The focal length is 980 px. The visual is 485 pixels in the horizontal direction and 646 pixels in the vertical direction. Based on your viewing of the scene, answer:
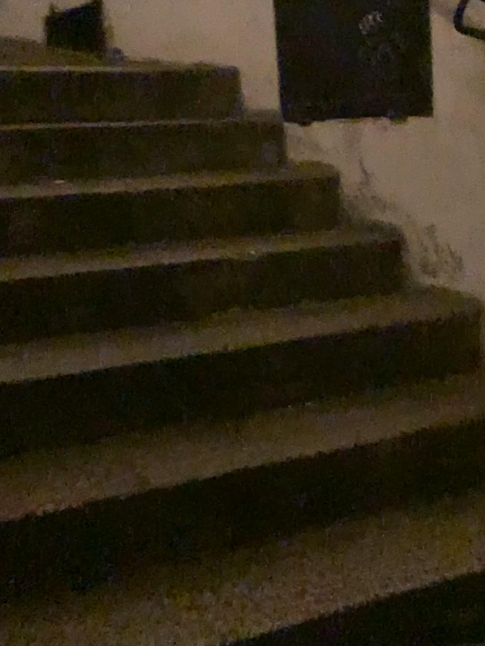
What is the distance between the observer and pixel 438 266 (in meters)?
2.63

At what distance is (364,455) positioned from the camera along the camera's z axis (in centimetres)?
211

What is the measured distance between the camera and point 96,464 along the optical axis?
6.54 feet

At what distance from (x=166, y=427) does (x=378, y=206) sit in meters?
1.02

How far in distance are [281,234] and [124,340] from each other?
714 mm

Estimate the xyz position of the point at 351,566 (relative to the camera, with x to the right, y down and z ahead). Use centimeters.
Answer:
(20, 45, 187)

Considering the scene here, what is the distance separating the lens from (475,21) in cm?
234

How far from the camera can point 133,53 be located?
4078 millimetres

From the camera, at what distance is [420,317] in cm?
250

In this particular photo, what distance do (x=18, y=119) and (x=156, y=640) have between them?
6.23 ft

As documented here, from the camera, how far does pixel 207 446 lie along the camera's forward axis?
81.7 inches

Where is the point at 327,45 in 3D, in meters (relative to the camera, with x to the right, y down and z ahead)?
(0.26, -0.84, 2.90)

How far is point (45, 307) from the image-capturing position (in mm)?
2392

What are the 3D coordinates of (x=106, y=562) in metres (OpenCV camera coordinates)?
(-0.25, 0.45, 1.90)

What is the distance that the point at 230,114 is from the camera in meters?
3.35
